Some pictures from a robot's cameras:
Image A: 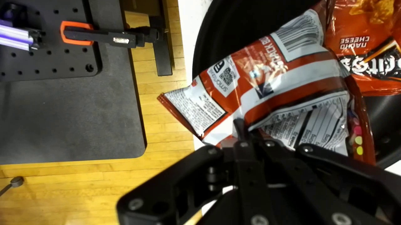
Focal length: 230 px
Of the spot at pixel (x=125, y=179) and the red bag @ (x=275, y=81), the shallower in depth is the red bag @ (x=275, y=81).
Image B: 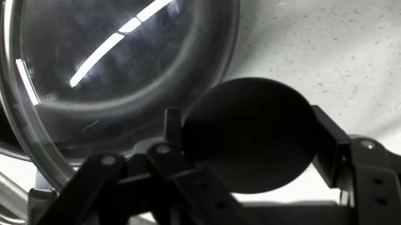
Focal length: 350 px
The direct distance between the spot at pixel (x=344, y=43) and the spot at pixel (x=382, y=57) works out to 1.5 inches.
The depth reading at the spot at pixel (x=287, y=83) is 12.8 inches.
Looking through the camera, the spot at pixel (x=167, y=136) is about 5.3 inches away.
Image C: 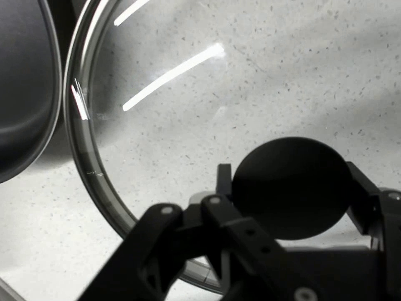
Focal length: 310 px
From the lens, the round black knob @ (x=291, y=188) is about 5.5 inches away.
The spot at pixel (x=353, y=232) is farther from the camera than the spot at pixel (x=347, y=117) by 2.2 inches.
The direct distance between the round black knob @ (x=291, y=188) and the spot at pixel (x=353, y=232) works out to 8.7 inches.
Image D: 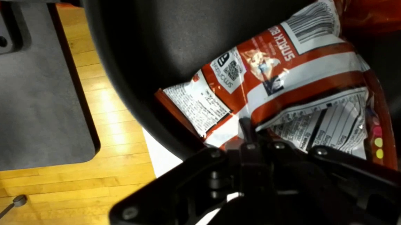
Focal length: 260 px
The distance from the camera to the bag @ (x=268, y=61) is 6.3 inches.
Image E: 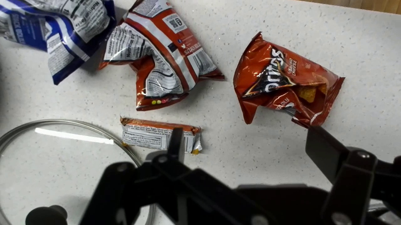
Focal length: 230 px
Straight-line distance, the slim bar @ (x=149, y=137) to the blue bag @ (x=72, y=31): 6.5 inches.
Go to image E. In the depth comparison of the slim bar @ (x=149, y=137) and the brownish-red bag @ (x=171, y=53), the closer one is the brownish-red bag.
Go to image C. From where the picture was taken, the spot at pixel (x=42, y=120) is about 11.9 inches away.
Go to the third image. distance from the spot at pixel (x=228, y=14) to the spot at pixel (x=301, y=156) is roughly 5.8 inches
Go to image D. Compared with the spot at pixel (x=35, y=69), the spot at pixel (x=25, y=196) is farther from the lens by 47.3 inches.
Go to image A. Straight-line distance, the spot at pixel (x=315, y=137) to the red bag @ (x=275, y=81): 1.8 inches.
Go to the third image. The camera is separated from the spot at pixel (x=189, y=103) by 11.0 inches.
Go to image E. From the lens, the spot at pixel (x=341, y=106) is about 13.4 inches away.
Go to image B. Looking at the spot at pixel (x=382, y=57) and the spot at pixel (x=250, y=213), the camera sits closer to the spot at pixel (x=250, y=213).
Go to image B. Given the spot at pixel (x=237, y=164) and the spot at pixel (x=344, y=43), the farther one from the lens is the spot at pixel (x=344, y=43).
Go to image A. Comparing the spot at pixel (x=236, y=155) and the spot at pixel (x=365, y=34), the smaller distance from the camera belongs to the spot at pixel (x=236, y=155).
